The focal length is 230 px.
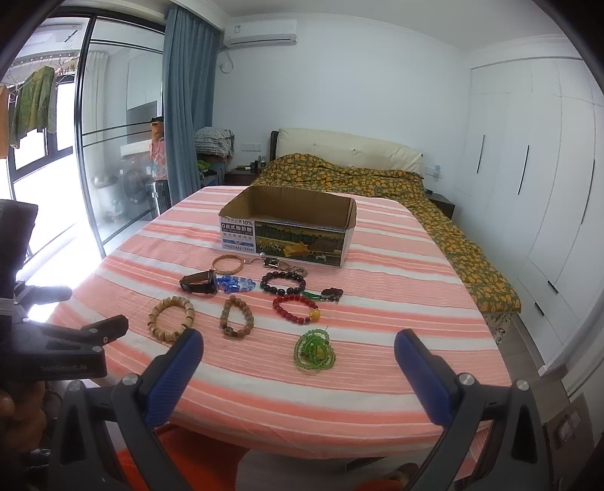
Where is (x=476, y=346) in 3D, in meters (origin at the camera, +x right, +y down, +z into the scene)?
(0.309, 0.149, 0.293)

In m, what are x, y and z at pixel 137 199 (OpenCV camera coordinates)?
(-1.873, -0.723, 2.169)

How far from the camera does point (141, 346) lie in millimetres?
268

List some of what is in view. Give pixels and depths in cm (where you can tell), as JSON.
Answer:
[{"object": "green strand", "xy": [315, 351]}, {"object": "bed", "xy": [339, 170], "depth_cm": 224.9}]

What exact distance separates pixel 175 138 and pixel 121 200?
1.407 m

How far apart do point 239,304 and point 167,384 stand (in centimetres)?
29.3

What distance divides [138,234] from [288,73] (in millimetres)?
2527

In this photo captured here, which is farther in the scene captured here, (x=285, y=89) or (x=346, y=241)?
(x=285, y=89)

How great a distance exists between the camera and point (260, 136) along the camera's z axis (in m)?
2.446

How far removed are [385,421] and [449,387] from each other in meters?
0.207

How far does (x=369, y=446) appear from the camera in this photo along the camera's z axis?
0.629 ft

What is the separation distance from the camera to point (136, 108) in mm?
1840

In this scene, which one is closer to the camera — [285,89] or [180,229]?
[180,229]

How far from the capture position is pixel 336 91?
2050 mm

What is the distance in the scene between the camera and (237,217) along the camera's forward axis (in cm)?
58.4

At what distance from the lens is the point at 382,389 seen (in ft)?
0.817

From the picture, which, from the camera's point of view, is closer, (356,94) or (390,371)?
(390,371)

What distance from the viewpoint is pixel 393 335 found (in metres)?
0.328
